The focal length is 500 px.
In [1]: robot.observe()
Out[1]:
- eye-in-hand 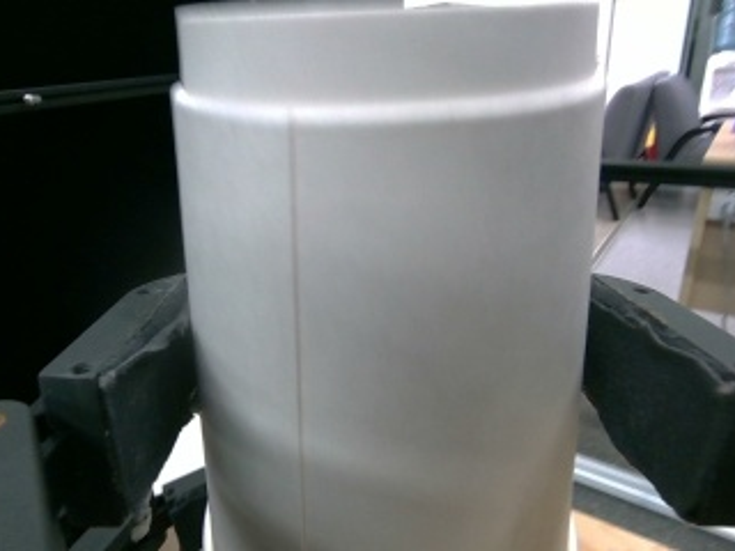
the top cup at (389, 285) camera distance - 2in
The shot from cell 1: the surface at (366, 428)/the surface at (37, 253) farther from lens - the surface at (37, 253)
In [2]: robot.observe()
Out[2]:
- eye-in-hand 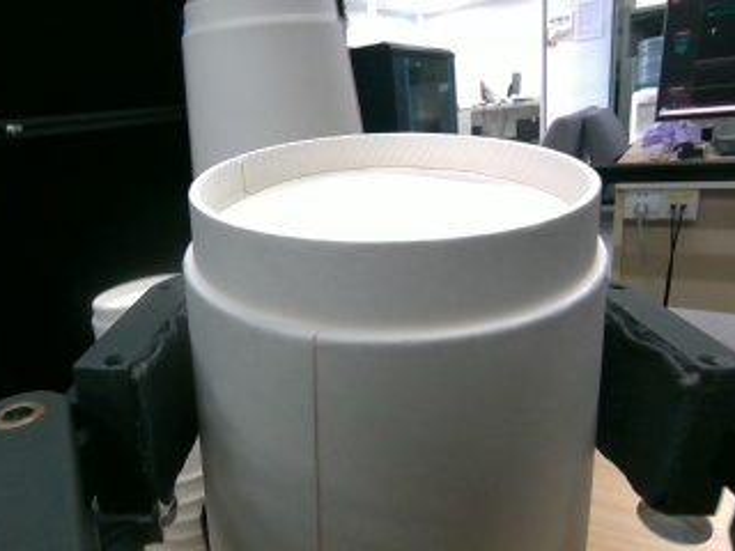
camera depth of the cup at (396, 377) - 2in
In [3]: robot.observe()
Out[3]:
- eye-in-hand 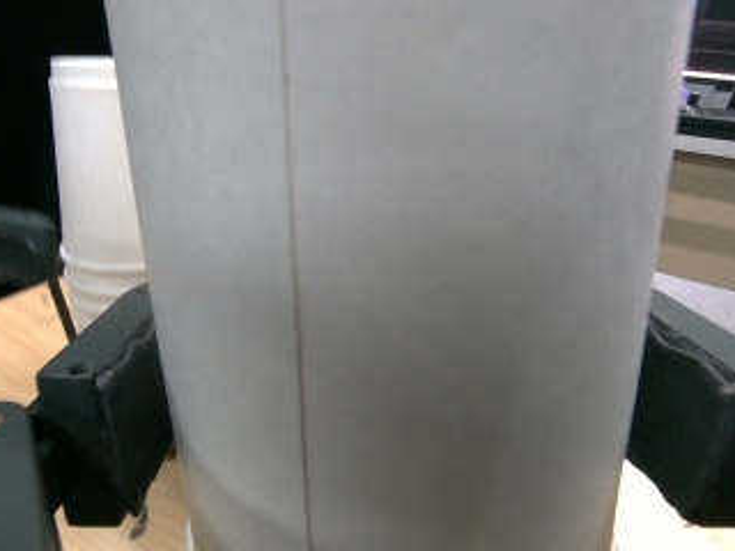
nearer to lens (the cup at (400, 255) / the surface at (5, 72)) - the cup at (400, 255)
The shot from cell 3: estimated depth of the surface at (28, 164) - 42in
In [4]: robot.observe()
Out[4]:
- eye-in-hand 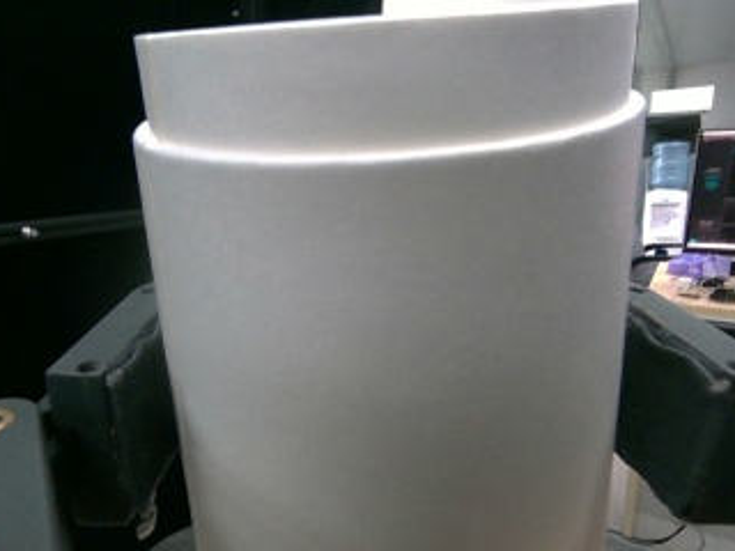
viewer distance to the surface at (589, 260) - 2in
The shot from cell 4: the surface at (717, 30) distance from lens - 183in
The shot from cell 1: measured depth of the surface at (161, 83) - 42in
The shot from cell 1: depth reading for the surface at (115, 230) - 42in
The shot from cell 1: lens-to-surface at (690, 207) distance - 125in
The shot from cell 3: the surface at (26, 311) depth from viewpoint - 19in
